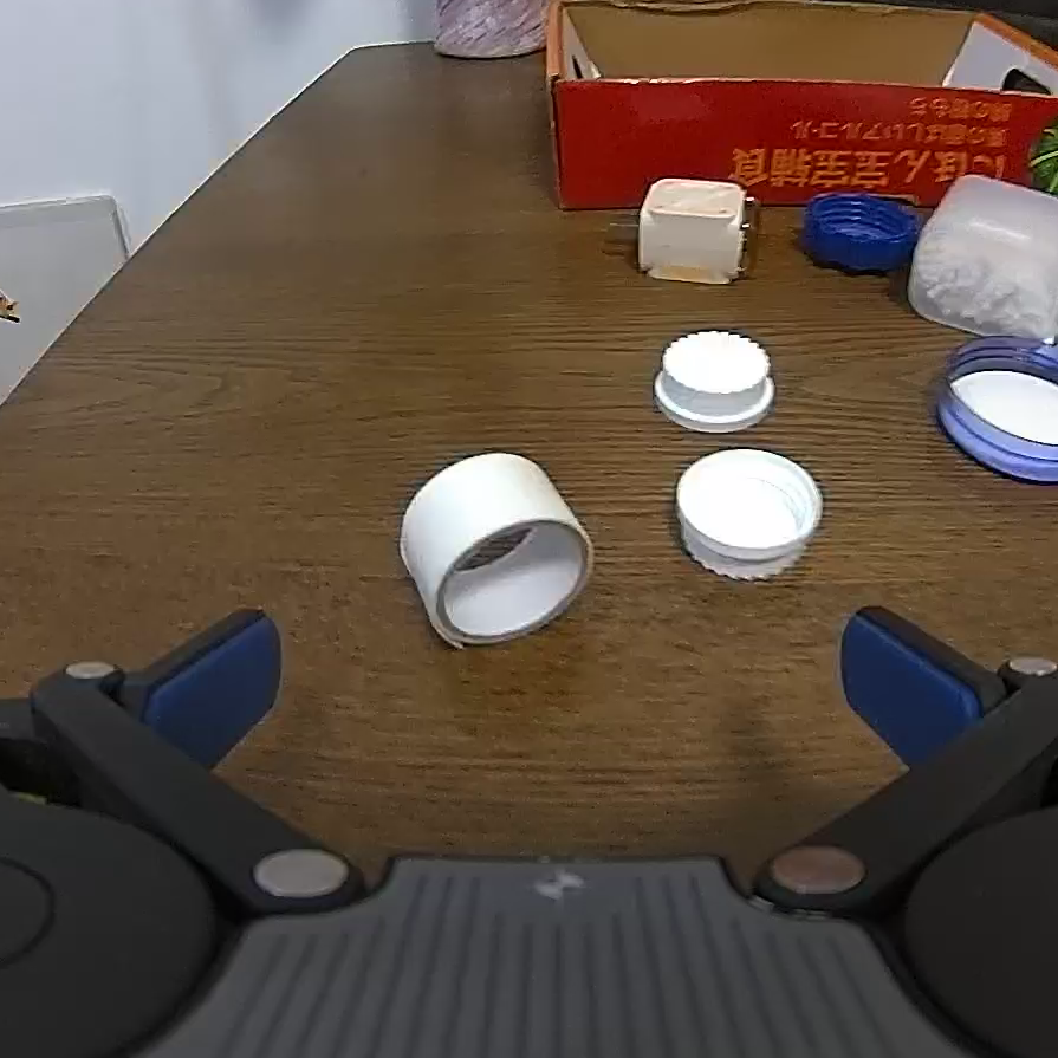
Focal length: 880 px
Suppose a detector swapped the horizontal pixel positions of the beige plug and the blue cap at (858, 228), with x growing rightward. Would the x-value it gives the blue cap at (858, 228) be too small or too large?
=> too small
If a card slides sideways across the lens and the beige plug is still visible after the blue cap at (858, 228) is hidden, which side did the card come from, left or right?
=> right
